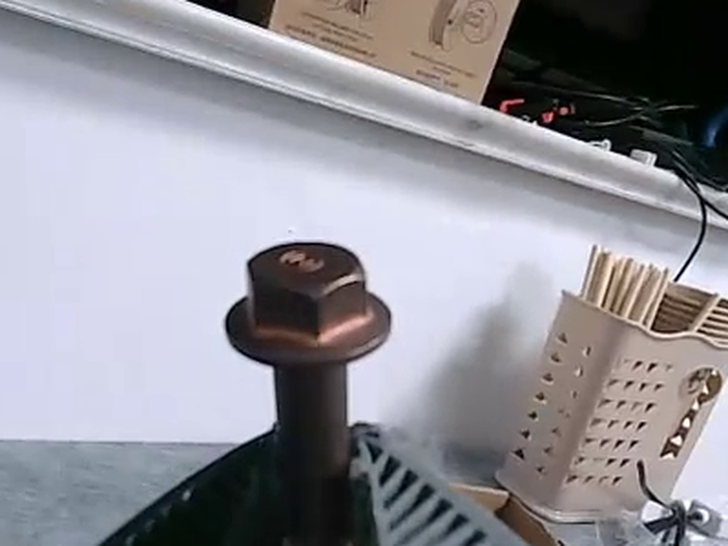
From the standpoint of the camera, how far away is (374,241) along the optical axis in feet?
2.00

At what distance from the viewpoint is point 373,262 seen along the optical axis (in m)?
0.61

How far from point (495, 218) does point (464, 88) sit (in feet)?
0.35

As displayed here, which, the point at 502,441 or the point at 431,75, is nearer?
the point at 431,75

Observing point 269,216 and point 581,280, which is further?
point 581,280

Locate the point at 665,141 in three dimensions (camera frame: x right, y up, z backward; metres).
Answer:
(0.321, 0.139, -0.917)

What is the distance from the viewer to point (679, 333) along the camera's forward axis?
2.322 feet

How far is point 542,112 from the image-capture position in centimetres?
83.6

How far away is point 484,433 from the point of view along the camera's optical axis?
740 mm

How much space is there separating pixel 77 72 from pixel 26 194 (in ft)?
0.23

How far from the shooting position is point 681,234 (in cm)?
83.1

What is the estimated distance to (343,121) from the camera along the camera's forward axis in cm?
56.6

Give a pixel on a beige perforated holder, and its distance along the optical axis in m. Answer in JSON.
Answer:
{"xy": [619, 397], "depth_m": 0.688}

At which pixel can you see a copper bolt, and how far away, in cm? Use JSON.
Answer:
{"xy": [309, 424], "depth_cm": 11.5}

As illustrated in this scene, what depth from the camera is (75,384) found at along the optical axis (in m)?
0.48

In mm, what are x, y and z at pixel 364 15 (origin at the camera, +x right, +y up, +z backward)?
(-1, 182, -602)

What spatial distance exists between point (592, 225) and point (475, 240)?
0.450 ft

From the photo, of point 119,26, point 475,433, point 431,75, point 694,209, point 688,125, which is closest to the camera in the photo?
point 119,26

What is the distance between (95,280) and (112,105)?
10.1 centimetres
